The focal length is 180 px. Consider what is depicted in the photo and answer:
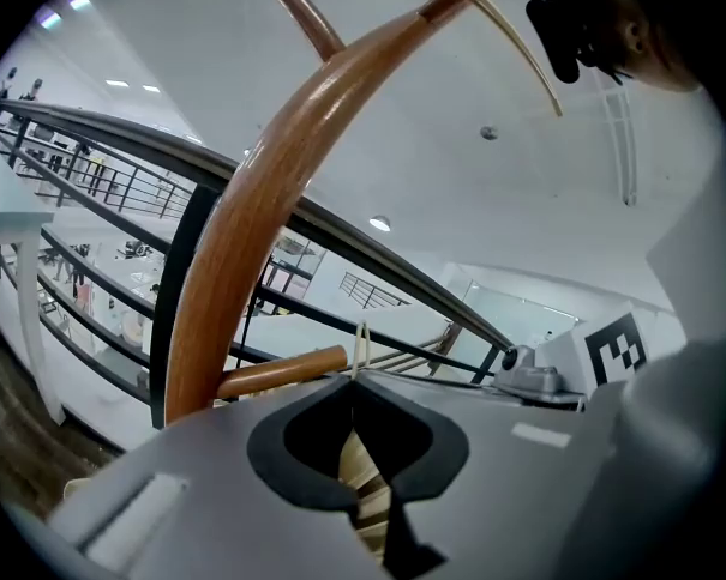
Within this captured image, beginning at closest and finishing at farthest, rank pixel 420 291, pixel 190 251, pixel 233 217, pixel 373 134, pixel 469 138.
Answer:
pixel 233 217, pixel 190 251, pixel 420 291, pixel 469 138, pixel 373 134

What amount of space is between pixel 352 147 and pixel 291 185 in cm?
411.5

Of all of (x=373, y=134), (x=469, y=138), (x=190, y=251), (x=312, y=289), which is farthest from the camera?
(x=312, y=289)

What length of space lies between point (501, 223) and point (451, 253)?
100.8 centimetres

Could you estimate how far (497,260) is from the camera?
7.849ft

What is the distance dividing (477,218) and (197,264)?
371.6cm

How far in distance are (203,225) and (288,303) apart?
26.7 centimetres

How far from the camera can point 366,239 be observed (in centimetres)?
43.8

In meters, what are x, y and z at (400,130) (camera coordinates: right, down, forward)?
(0.634, -2.595, 2.349)

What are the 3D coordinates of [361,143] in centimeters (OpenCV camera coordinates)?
(0.7, -279.0, 287.9)

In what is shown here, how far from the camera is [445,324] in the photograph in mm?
2792

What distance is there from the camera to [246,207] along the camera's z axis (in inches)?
2.38

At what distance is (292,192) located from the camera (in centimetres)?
6.8

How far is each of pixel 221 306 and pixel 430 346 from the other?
2906 mm

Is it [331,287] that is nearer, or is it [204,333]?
[204,333]

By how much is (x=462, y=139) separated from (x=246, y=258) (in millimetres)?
3298

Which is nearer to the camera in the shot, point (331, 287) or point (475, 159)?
point (475, 159)

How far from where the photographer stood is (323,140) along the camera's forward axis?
0.07 m

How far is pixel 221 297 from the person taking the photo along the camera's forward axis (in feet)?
0.22

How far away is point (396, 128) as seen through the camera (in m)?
2.35

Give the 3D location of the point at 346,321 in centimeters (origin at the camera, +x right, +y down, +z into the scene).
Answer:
(-4.7, 9.0, 50.5)

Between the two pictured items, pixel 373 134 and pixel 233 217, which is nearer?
pixel 233 217

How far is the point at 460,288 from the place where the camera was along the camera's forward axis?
395.2cm
